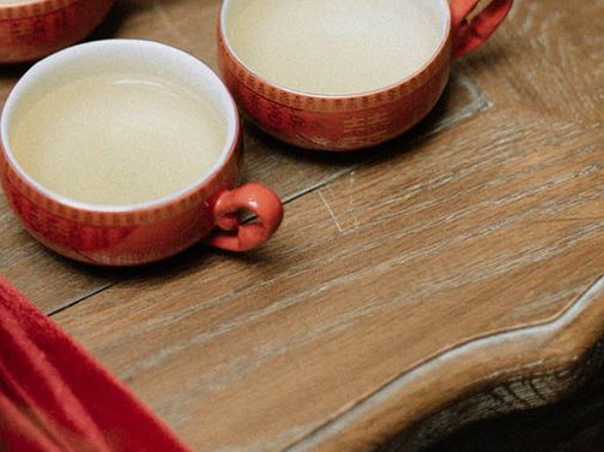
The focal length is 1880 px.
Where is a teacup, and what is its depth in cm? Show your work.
Position in the image: (348, 41)
Opposite edges: (220, 60), (507, 12)
Span in pixels = √((507 − 220)² + (60 − 12)²) = 291 px
True span ≈ 8.4 cm
Depth = focal length × true span ÷ span in pixels = 1880 × 8.4 ÷ 291 = 54.3 cm
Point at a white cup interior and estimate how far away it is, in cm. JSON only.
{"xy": [119, 124], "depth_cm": 52.6}
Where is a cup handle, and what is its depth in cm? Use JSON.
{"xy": [485, 17], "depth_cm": 55.2}
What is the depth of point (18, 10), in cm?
54.4
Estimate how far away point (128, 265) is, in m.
0.51
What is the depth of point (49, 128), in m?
0.53
